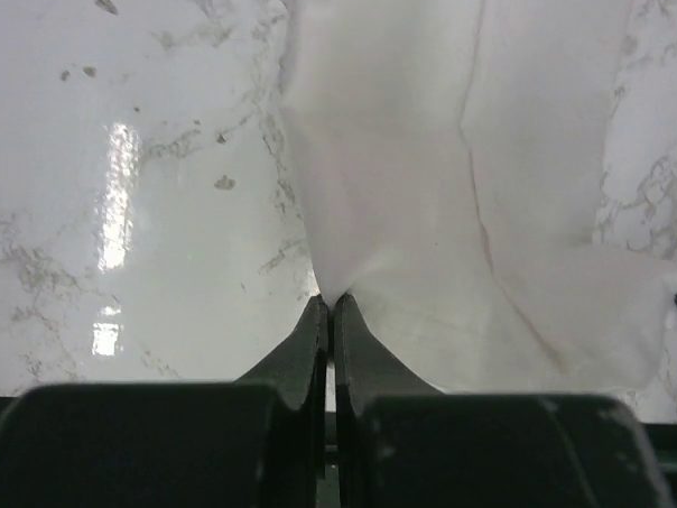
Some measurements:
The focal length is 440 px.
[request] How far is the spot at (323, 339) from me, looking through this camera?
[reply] Roughly 10.7 centimeters
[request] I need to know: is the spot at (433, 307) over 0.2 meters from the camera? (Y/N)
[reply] Y
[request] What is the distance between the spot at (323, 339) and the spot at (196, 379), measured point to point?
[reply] Roughly 19.2 centimeters
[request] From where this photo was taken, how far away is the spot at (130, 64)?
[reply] Roughly 22.4 centimeters
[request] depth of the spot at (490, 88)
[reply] Roughly 26.6 centimeters
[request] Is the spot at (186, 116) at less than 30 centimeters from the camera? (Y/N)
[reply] Y
